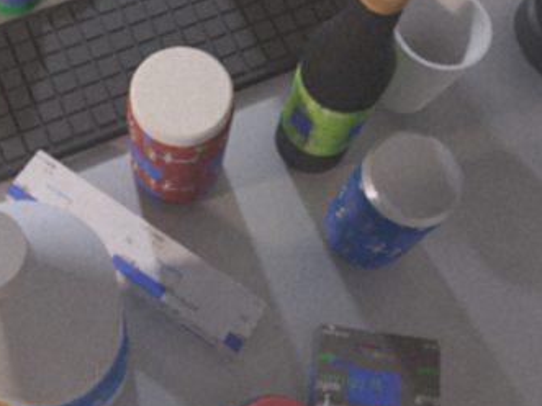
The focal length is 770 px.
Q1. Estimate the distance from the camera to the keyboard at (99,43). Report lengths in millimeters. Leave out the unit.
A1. 618

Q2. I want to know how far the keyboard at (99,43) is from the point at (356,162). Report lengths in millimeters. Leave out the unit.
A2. 232

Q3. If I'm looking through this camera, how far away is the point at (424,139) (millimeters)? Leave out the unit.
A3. 514

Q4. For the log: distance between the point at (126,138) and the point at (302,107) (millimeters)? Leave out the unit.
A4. 157

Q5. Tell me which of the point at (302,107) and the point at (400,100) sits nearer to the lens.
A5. point at (302,107)

